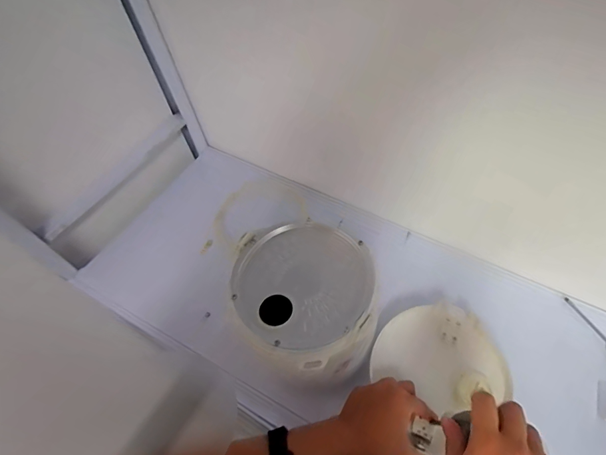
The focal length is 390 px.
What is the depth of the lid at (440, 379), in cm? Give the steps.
Edge pixels: (398, 313), (468, 411)
Real size ≈ 18.3 cm
Apparent size = √((468 − 398)² + (411 − 313)²) = 120 px
Distance = focal length × real size ÷ apparent size = 390 × 18.3 ÷ 120 = 59.5 cm
